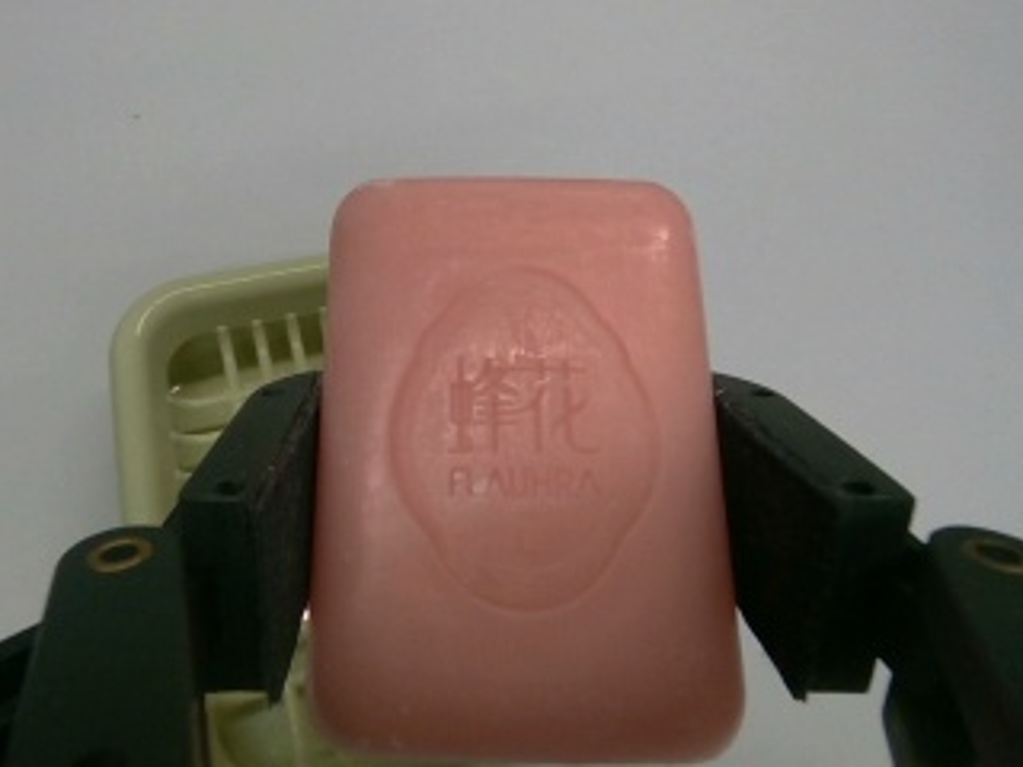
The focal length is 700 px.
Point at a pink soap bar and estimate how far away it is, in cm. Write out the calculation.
Position in the image: (525, 605)
Endpoints: (321, 469), (717, 469)
Size in pixels = 717 - 321 = 396 px
True size ~ 4.8 cm
Distance = focal length * true size / size in pixels = 700 * 4.8 / 396 = 8.5 cm
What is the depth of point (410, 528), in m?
0.079
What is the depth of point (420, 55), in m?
0.253
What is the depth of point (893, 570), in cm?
6.9
